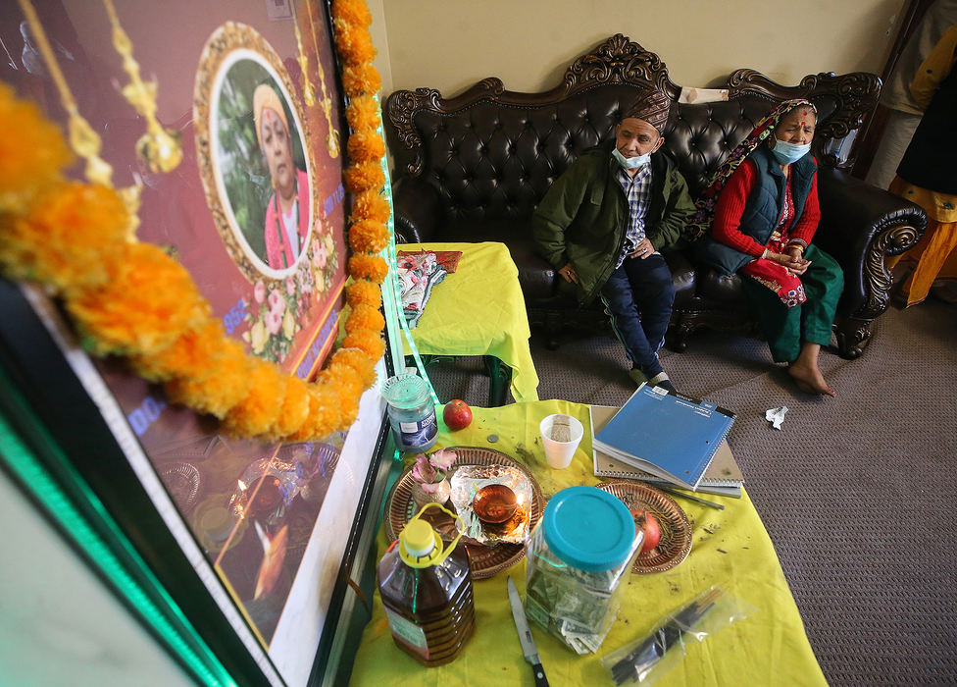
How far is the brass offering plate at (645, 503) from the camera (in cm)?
78.7
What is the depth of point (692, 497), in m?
0.828
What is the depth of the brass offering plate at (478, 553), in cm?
77.6
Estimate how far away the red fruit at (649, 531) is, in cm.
74.3
